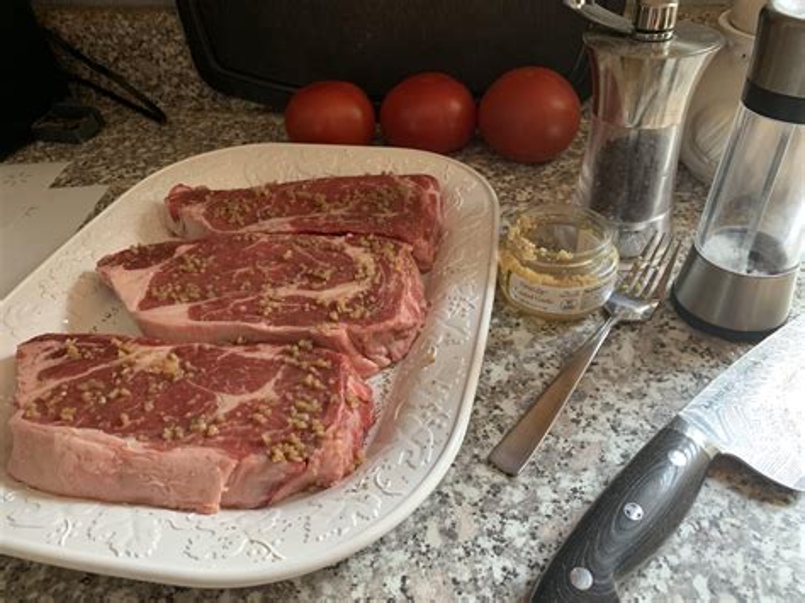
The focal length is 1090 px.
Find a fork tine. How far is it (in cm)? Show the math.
Location: (642, 265)
Opposite edges: (627, 294), (659, 233)
Size in pixels = √((659 - 627)² + (294 - 233)²) = 69 px
Real size ≈ 4.1 cm
Depth = focal length · real size / size in pixels = 1090 · 4.1 / 69 = 64.8 cm
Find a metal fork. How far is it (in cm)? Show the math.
Location: (564, 384)
Opposite edges: (500, 467), (676, 242)
Size in pixels = √((676 - 500)² + (467 - 242)²) = 286 px
Real size ≈ 16.2 cm
Depth = focal length · real size / size in pixels = 1090 · 16.2 / 286 = 61.7 cm
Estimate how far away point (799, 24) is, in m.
0.510
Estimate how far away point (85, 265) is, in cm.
65.5
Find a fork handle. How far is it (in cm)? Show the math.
Location: (547, 406)
Opposite edges: (501, 469), (615, 316)
Size in pixels = √((615 - 501)² + (469 - 316)²) = 191 px
Real size ≈ 9.8 cm
Depth = focal length · real size / size in pixels = 1090 · 9.8 / 191 = 55.9 cm
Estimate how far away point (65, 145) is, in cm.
83.5
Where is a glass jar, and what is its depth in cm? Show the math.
Location: (559, 262)
Opposite edges: (500, 281), (615, 245)
Size in pixels = √((615 - 500)² + (281 - 245)²) = 121 px
Real size ≈ 6.9 cm
Depth = focal length · real size / size in pixels = 1090 · 6.9 / 121 = 62.2 cm
